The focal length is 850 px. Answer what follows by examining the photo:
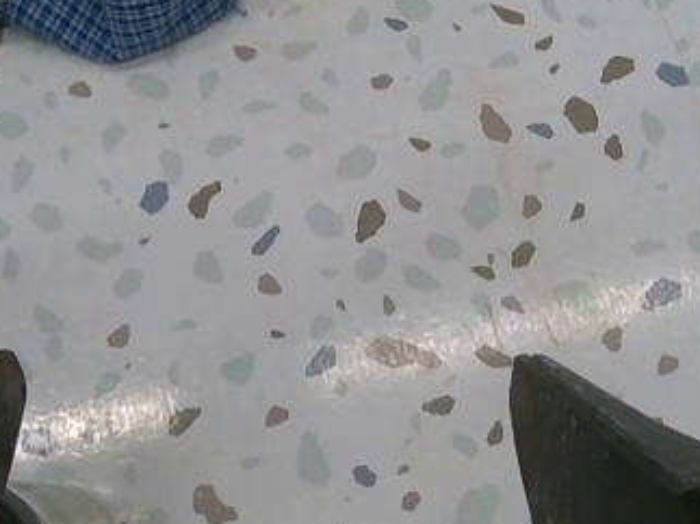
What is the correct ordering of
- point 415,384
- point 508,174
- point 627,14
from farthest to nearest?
1. point 627,14
2. point 508,174
3. point 415,384

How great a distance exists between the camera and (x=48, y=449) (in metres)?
0.340

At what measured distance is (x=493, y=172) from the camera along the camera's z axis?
1.251 ft

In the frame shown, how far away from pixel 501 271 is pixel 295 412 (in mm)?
107

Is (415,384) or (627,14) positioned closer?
(415,384)

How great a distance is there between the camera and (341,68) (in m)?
0.393

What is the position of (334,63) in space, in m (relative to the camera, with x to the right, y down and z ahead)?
(-0.007, -0.093, 0.394)

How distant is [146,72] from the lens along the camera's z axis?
1.276ft

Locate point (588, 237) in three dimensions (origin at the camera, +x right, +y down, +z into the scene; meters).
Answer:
(0.104, -0.011, 0.374)

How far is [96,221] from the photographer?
367mm

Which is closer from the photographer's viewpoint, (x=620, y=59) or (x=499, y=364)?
(x=499, y=364)

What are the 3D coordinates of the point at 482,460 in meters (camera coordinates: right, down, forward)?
(0.053, 0.080, 0.346)

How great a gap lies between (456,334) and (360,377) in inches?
1.74

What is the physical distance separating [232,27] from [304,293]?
5.33 inches

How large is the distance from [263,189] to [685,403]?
0.655 feet

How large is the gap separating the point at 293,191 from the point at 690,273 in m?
0.176

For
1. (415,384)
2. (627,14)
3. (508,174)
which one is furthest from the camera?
(627,14)

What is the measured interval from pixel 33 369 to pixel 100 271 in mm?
49

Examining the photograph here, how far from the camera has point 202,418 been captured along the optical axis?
346 millimetres

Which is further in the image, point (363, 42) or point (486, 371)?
point (363, 42)

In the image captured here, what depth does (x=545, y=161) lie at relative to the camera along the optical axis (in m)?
0.384

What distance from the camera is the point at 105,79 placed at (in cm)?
38.7

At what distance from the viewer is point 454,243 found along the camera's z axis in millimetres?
371
